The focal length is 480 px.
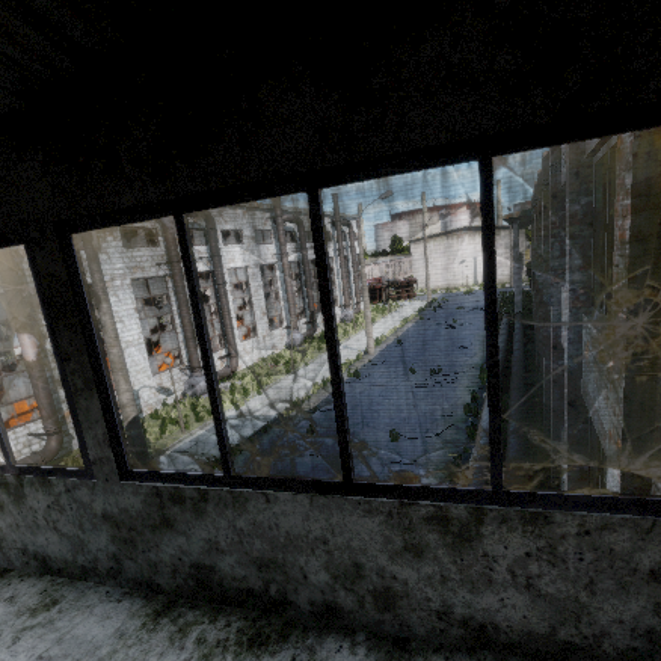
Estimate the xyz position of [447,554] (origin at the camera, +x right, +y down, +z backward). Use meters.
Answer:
(0.57, 1.09, -2.21)

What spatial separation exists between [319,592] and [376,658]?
45 centimetres

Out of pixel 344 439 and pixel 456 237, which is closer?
pixel 344 439

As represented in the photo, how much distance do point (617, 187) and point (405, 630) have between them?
3.40 m

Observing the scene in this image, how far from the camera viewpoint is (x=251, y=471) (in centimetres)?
1611

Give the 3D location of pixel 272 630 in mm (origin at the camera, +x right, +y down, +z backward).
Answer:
(-329, 1694, -2539)

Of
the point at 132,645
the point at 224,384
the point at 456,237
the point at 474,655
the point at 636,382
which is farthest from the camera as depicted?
the point at 456,237

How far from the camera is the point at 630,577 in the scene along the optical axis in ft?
6.35

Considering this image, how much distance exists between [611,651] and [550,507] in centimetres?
74

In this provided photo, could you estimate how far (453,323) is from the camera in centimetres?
4241

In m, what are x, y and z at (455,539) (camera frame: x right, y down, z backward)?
(0.59, 1.00, -2.19)

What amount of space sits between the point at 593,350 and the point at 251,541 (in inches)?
216

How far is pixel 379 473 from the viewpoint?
583 inches

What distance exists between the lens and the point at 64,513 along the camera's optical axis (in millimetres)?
3141

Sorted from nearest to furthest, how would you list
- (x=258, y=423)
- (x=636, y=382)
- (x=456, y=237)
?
(x=636, y=382), (x=258, y=423), (x=456, y=237)

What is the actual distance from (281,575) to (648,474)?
2.80 meters

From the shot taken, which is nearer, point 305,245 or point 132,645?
point 132,645

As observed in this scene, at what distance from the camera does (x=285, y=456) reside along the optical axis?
672 inches

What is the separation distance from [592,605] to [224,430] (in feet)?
6.42

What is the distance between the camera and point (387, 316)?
173 ft

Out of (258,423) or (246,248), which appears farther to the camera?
(246,248)

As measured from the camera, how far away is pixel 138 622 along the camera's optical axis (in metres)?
2.73

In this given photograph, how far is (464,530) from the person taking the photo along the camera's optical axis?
216cm
